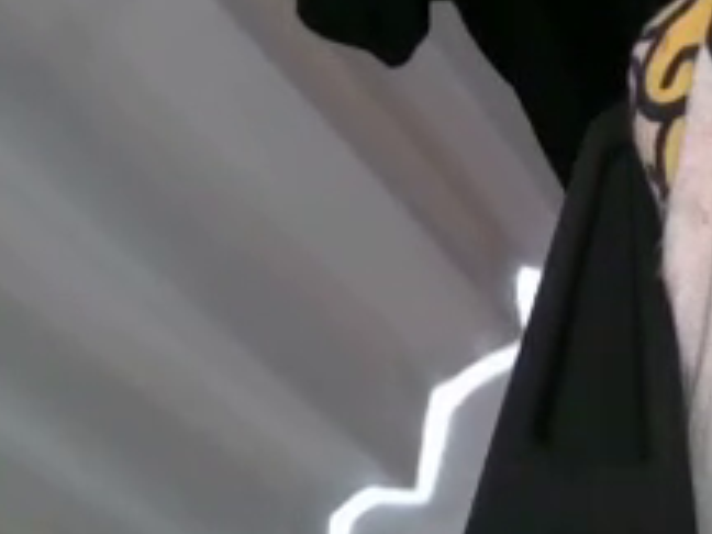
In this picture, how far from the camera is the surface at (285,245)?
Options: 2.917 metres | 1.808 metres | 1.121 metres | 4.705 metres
1.121 metres
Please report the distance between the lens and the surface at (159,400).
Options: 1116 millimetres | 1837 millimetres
1116 millimetres
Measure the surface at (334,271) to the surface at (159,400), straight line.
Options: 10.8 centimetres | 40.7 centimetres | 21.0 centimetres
21.0 centimetres
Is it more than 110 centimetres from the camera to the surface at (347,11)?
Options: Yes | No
No
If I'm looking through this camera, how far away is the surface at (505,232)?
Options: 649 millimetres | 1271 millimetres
1271 millimetres
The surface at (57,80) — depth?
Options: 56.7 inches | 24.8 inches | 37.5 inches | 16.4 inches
37.5 inches
